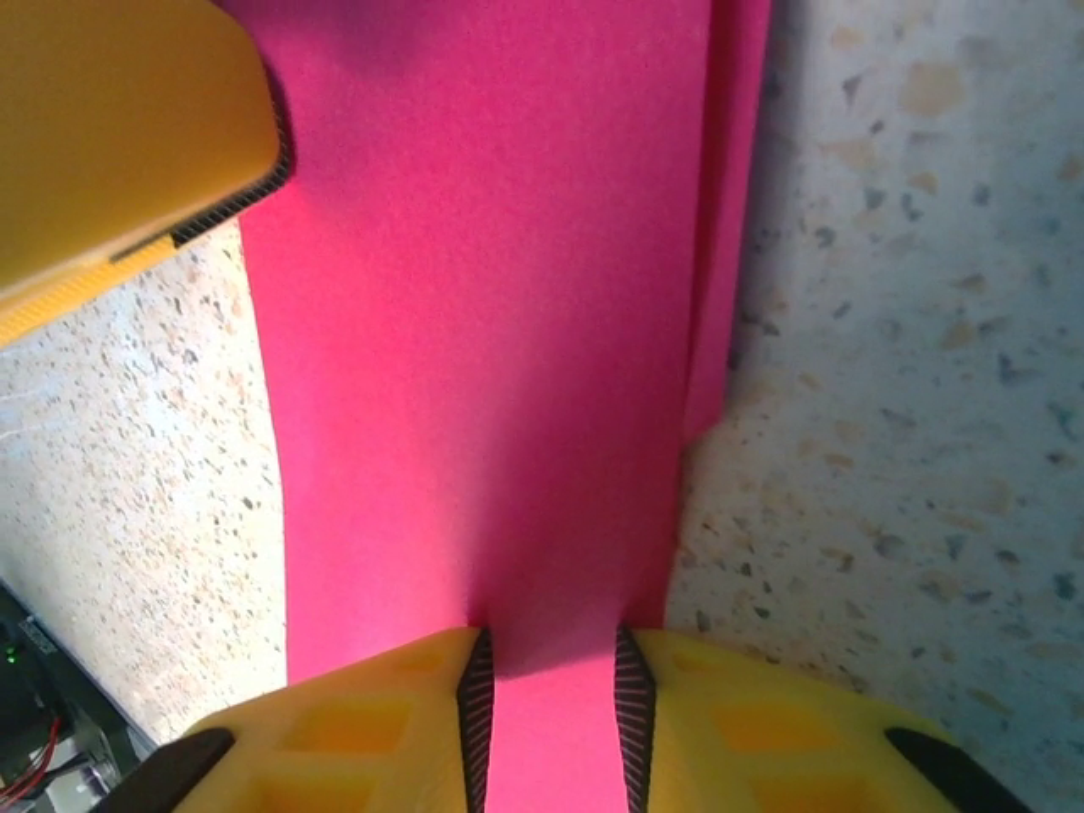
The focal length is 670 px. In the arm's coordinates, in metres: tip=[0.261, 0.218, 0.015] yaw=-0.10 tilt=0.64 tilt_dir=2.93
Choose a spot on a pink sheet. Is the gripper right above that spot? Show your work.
Pink sheet: pixel (471, 254)
Where the gripper would land: (570, 643)
Error right in the picture ≈ -0.014 m
Error up in the picture ≈ 0.054 m
Picture right, in the arm's axes = (cos(yaw), sin(yaw)) = (cos(-0.10), sin(-0.10)) = (0.995, -0.100)
Picture up, in the arm's axes = (-sin(yaw), cos(yaw)) = (0.100, 0.995)
Move = error right × picture right + error up × picture up = -0.014 × (0.995, -0.100) + 0.054 × (0.100, 0.995) = (-0.009, 0.055) m
Goal = tip + move = (0.261, 0.218) + (-0.009, 0.055) = (0.252, 0.273) m
Length of the move = √((-0.009)² + 0.055²) = 0.056 m
Lined up (within 0.02 m)? 0.056 ≥ 0.02, so no
